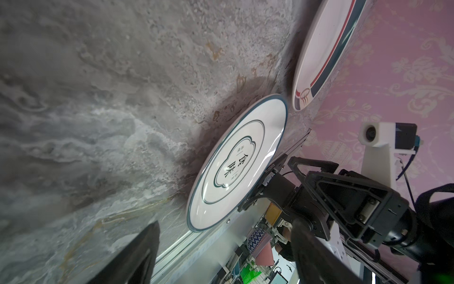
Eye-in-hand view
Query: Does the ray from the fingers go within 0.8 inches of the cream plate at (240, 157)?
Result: No
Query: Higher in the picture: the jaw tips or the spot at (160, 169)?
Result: The spot at (160, 169)
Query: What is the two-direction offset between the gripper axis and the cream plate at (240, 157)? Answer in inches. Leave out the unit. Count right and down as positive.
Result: (0.9, 0.9)
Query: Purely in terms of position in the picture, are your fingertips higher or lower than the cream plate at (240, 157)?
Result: Lower
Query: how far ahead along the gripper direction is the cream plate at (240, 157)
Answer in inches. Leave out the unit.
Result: 4.4
